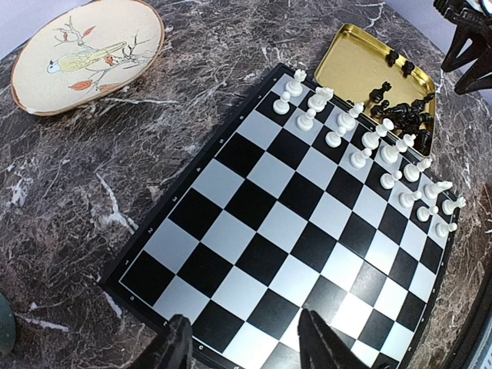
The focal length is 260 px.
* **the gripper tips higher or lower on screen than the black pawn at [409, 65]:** lower
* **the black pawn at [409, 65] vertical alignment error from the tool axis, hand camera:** 126 millimetres up
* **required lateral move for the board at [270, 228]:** right
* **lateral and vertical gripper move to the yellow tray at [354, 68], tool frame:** 151 millimetres right / 105 millimetres up
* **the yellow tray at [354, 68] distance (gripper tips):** 338 millimetres
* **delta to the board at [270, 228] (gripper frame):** 22 millimetres right / 29 millimetres down / 113 millimetres forward
